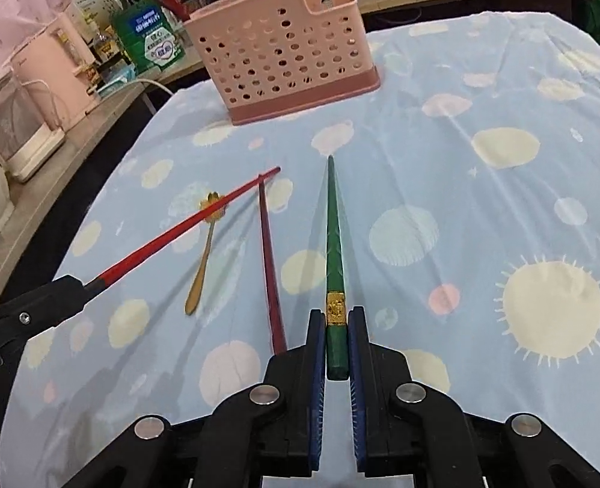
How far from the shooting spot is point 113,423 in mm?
224

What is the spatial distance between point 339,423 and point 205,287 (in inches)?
5.77

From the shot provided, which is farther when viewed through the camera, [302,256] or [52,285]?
[302,256]

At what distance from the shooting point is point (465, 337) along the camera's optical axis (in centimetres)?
17.8

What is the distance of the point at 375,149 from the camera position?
30.3 centimetres

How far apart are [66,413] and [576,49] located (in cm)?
64.7

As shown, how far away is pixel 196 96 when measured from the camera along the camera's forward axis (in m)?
0.56

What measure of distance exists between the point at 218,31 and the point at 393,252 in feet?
0.97

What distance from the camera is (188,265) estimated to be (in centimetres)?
29.8

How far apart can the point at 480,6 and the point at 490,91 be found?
0.46 m

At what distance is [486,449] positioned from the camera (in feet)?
0.20

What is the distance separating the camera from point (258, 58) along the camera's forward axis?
366 millimetres

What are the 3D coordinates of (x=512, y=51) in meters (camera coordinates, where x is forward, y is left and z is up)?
(0.345, -0.247, 0.228)

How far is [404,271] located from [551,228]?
0.10 m

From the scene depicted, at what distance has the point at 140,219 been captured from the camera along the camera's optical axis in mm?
372

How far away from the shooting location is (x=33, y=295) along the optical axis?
0.14m

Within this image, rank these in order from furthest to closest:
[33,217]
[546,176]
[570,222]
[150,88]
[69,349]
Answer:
[150,88] > [33,217] > [69,349] > [546,176] > [570,222]

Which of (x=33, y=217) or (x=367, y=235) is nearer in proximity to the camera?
(x=367, y=235)

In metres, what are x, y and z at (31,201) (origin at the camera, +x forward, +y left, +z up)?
(0.487, 0.439, 0.063)

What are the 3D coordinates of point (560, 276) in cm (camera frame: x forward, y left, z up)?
(17.3, -14.6, -2.0)

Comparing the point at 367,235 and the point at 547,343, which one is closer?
the point at 547,343

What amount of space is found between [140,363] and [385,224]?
20.5 centimetres

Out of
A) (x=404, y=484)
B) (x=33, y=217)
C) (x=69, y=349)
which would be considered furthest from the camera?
(x=33, y=217)
